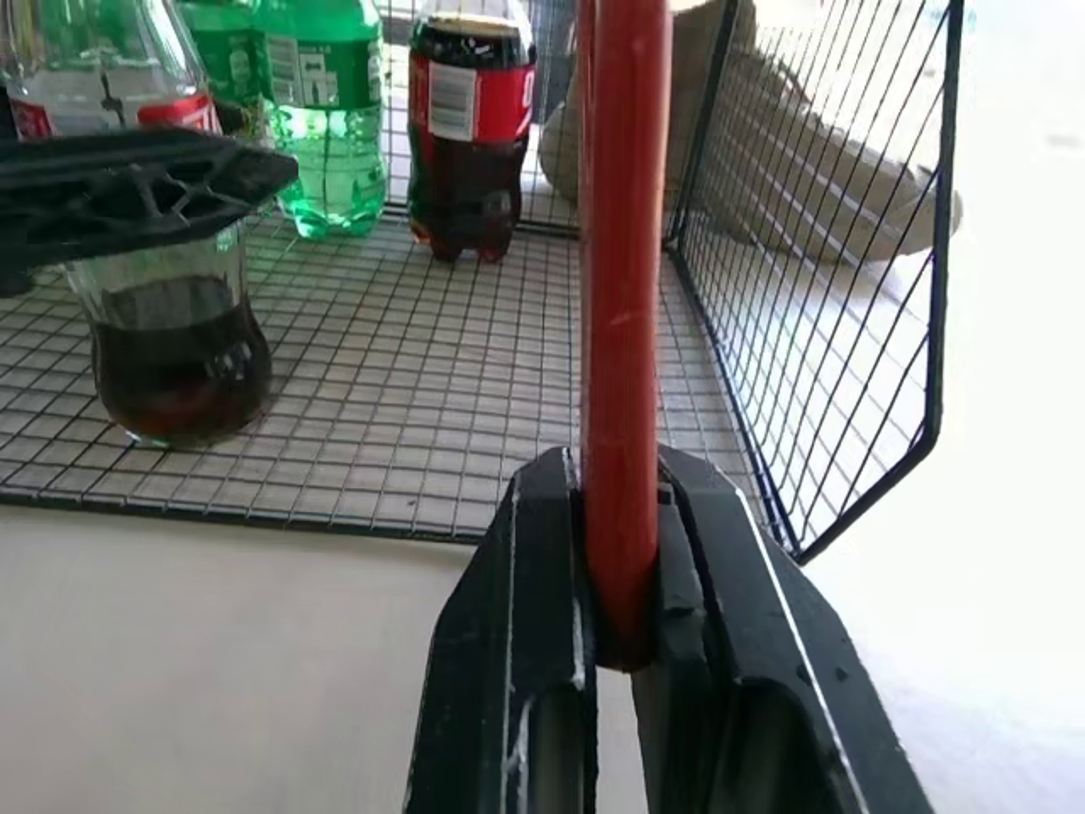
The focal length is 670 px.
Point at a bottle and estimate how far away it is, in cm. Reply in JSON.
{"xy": [317, 46], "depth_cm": 30.7}
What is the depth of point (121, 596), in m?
0.177
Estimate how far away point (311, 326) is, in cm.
29.6
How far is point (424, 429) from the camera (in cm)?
24.7
